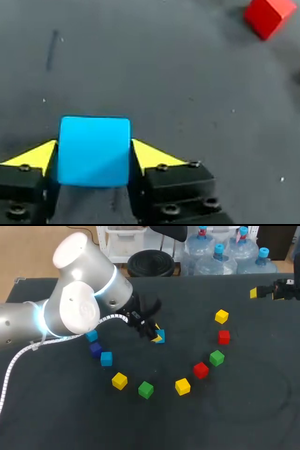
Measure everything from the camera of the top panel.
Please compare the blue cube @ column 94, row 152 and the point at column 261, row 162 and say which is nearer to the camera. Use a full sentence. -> The nearer to the camera, of the blue cube @ column 94, row 152 and the point at column 261, row 162, is the blue cube @ column 94, row 152.
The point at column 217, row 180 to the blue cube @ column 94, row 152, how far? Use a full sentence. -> The vector from the point at column 217, row 180 to the blue cube @ column 94, row 152 has a length of 79mm.
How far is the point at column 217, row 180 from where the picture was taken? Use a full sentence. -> The depth of the point at column 217, row 180 is 142mm.
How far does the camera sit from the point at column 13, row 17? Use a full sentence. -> The z-distance from the camera to the point at column 13, row 17 is 150mm.
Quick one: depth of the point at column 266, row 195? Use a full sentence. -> The distance between the lens and the point at column 266, row 195 is 144mm.
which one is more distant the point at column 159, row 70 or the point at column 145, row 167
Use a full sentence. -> Seen from the camera, of the point at column 159, row 70 and the point at column 145, row 167 the further one is the point at column 159, row 70.
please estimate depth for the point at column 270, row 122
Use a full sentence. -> The camera is separated from the point at column 270, row 122 by 162mm.
